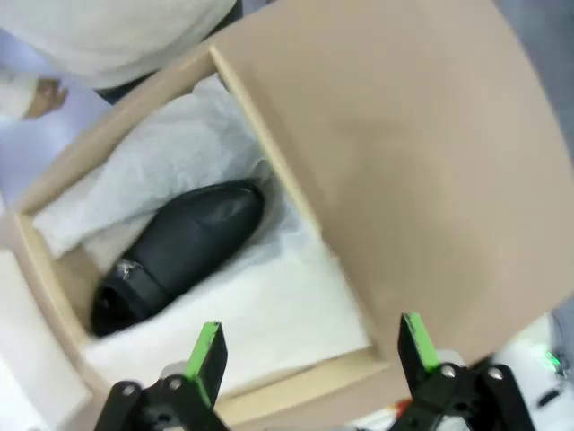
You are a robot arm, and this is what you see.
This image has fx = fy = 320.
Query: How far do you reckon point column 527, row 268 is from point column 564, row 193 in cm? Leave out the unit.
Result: 13.3
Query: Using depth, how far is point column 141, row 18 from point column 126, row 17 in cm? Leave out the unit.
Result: 2.2
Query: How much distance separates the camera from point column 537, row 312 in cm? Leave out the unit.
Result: 39.4
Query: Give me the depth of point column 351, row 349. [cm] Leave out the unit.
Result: 39.3
